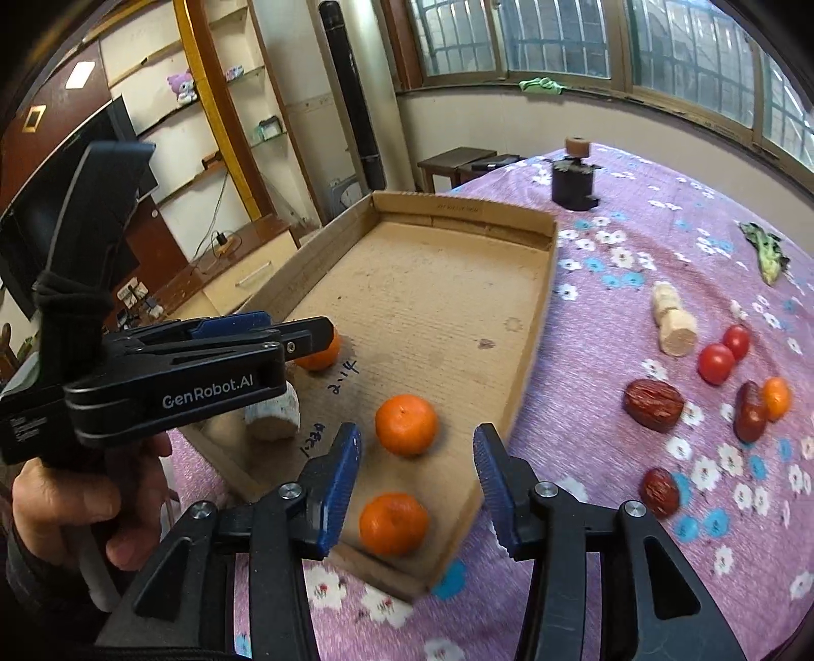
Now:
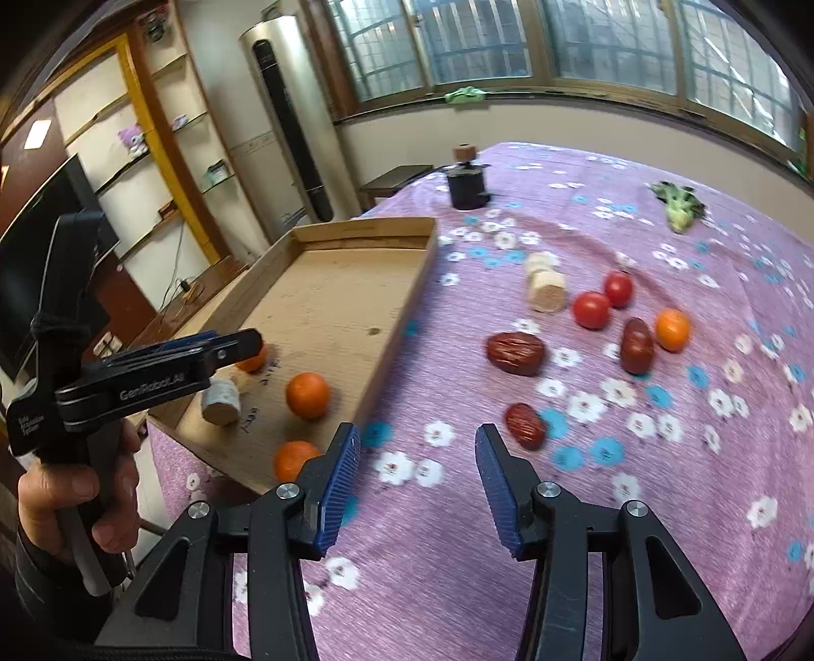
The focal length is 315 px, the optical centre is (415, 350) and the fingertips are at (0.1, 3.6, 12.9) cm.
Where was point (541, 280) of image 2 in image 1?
[677, 321]
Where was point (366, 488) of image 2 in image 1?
[477, 555]
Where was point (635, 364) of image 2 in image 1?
[750, 433]
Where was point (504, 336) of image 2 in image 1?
[649, 384]
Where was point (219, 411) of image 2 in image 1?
[272, 426]
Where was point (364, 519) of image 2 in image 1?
[475, 595]
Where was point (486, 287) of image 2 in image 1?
[609, 310]
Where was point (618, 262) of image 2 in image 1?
[732, 311]
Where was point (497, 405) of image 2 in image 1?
[630, 463]
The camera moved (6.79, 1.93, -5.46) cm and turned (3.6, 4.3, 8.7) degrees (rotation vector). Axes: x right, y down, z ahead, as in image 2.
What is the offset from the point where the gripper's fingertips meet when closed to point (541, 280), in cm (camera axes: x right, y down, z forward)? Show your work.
In image 1: (677, 321)
Lens distortion: too large to triangulate
Depth by eye ~ 23.5 cm
Right of the camera ~ 10.2 cm
Down from the camera ~ -5.6 cm
Offset = (right, down, depth) - fingertips = (10.2, -5.6, 23.5) - (0.1, 3.6, 12.9) = (10.1, -9.2, 10.6) cm
Between the fingers? no
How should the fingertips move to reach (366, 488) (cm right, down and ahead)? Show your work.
In image 1: (477, 555)
Lens distortion: too large to triangulate
Depth by eye ~ 18.0 cm
Right of the camera ~ -3.0 cm
Down from the camera ~ 8.6 cm
Offset = (right, down, depth) - fingertips = (-3.0, 8.6, 18.0) - (0.1, 3.6, 12.9) = (-3.1, 5.0, 5.1) cm
Between the fingers? no
